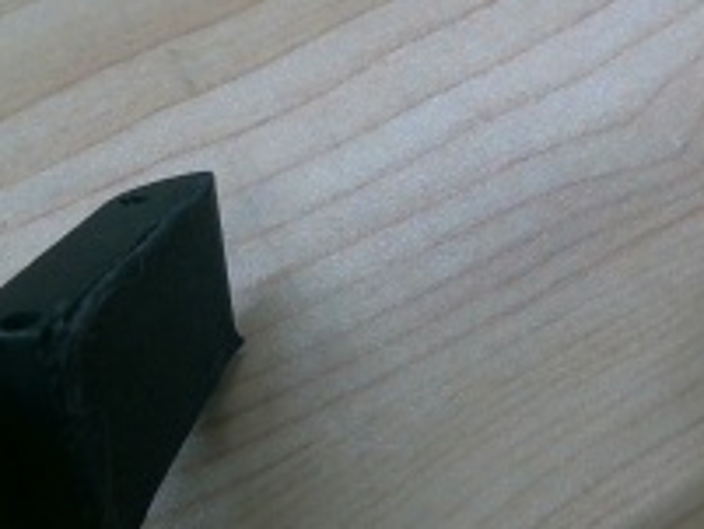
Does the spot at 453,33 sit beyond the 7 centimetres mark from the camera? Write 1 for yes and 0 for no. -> 1
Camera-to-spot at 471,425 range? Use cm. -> 10.0 centimetres.
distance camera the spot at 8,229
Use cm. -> Maybe 12.0 centimetres.
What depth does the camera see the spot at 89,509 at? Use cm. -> About 6.9 centimetres.
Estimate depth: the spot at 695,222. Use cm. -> It's 10.6 centimetres away.
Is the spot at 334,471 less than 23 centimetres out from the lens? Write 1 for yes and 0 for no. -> 1
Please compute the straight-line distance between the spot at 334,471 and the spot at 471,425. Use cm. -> Looks like 1.9 centimetres.
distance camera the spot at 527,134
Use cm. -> About 11.5 centimetres.
